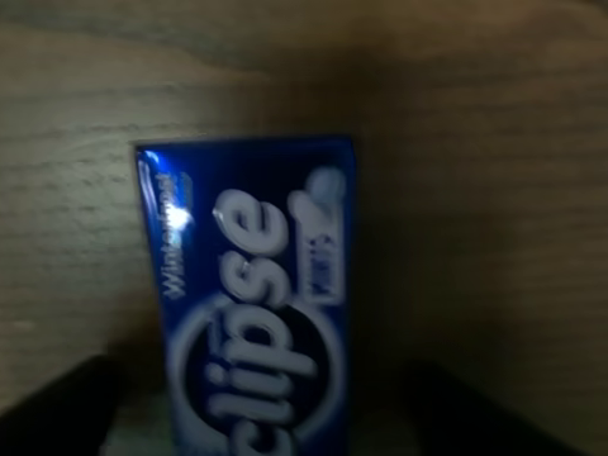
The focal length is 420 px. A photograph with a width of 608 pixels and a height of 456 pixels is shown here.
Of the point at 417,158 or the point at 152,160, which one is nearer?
the point at 152,160

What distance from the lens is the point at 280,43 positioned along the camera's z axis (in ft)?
0.27

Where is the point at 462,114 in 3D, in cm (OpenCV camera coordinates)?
(3.2, -2.3, 8.8)

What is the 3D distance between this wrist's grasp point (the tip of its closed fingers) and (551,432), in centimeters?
6.9

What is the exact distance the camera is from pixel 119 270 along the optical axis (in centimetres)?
8.5

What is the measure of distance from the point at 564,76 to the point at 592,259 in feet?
0.13

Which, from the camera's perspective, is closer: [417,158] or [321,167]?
[321,167]

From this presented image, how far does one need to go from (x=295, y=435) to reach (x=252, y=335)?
21mm

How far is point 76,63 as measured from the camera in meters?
0.08

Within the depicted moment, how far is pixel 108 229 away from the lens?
8.3 centimetres

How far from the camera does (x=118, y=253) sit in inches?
3.31

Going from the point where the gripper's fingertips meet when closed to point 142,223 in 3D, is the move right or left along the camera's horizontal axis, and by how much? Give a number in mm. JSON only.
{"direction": "left", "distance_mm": 27}

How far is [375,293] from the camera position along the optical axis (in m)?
0.09

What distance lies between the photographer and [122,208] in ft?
0.27

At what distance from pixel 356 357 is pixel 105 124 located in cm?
7.3

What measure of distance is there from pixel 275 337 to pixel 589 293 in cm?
7.3

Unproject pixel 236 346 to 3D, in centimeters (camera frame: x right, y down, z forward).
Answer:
(-1.2, 2.0, 7.0)

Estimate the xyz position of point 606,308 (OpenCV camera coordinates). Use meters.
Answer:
(0.067, 0.018, 0.097)

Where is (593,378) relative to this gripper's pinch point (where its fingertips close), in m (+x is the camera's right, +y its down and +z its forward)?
(0.075, 0.003, 0.002)

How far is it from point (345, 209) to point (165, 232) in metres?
0.03

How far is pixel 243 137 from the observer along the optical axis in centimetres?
8.6

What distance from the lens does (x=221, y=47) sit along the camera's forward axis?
0.08m
